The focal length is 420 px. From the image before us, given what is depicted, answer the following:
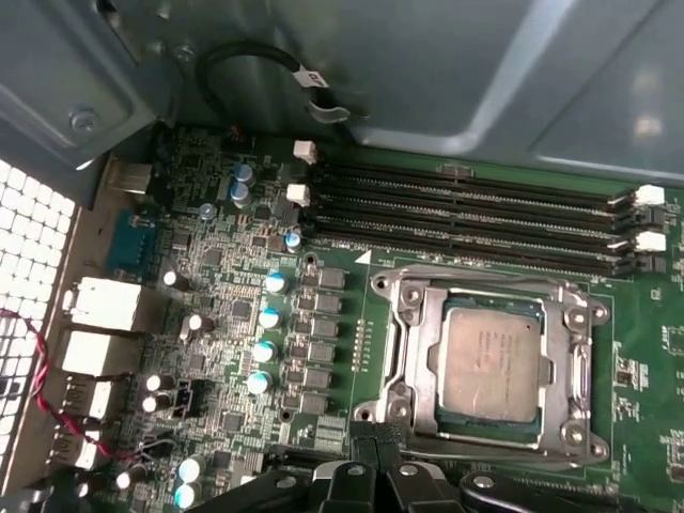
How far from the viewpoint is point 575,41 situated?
12.3 cm

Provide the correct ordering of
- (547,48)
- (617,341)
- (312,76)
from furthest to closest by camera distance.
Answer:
(617,341) → (312,76) → (547,48)

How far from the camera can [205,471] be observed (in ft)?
0.553

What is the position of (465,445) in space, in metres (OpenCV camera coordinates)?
(0.049, 0.073, 0.168)

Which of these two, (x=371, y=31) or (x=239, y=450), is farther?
(x=239, y=450)

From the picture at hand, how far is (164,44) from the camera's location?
0.142m

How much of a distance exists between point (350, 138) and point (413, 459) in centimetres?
14.3

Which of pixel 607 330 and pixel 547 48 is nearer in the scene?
pixel 547 48

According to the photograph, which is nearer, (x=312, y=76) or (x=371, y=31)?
(x=371, y=31)

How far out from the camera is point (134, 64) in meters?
0.129

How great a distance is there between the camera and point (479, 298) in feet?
0.592

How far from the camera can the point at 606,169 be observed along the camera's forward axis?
0.189m

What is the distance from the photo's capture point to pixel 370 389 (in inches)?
6.87

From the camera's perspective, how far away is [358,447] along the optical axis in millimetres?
130

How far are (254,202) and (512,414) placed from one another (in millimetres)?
141

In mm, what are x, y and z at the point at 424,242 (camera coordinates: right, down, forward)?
(36, -9, 187)

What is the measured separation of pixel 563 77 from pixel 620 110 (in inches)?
1.19

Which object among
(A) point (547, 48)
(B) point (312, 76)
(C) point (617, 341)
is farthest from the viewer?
(C) point (617, 341)

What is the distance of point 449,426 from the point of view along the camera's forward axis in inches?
6.66

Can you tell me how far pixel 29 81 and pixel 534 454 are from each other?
208mm

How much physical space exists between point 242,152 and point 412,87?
0.276 ft

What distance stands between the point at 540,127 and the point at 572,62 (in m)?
0.038

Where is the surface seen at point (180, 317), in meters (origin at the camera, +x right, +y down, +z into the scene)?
(-0.070, 0.024, 0.181)
